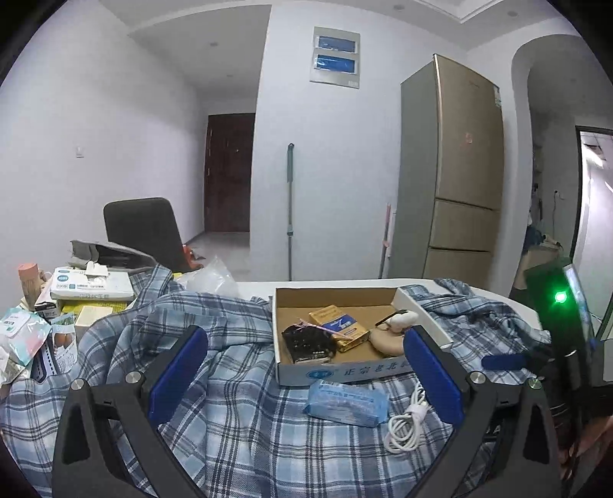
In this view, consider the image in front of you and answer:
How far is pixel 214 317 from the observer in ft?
1.006

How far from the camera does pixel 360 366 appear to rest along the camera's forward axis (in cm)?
24.6

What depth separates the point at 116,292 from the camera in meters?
0.310

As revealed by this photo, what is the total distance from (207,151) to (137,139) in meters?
2.099

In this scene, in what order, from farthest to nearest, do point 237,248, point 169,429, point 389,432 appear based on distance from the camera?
point 237,248
point 389,432
point 169,429

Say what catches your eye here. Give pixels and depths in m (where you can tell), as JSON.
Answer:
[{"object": "mop", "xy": [290, 211], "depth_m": 1.434}, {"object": "coiled white cable", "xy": [406, 421]}, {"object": "blue plaid shirt", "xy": [238, 421], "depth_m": 0.188}, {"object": "tall fridge", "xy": [460, 172], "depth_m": 0.953}, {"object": "blue tissue pack", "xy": [345, 398], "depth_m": 0.204}, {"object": "dark chair", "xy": [142, 226], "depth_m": 0.773}]

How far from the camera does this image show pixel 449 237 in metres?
1.059

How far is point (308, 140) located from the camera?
4.371ft

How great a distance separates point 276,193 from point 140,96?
185.5 cm

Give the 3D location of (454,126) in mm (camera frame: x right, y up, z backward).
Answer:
(749, 664, -876)

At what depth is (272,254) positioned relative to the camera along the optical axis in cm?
152.4

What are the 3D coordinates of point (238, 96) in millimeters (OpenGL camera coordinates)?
(-1172, 2803, -3255)

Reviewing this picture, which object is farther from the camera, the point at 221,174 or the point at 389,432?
the point at 221,174

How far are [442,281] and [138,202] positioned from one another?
3.611ft

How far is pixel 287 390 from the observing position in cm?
24.5

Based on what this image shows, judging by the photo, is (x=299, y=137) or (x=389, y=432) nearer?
(x=389, y=432)

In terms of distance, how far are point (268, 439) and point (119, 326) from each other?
0.231 meters

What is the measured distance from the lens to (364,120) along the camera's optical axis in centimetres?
130.6
